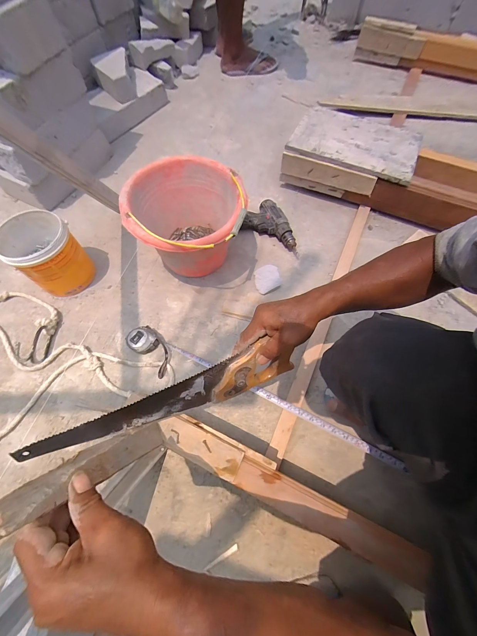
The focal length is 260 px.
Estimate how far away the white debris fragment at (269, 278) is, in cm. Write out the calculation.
Opposite edges: (263, 266), (271, 292)
Real size: about 7.5 cm
Size in pixels = sqrt((271 - 263)^2 + (292 - 266)^2) = 27 px
Depth = focal length * real size / size in pixels = 260 * 7.5 / 27 = 72.2 cm
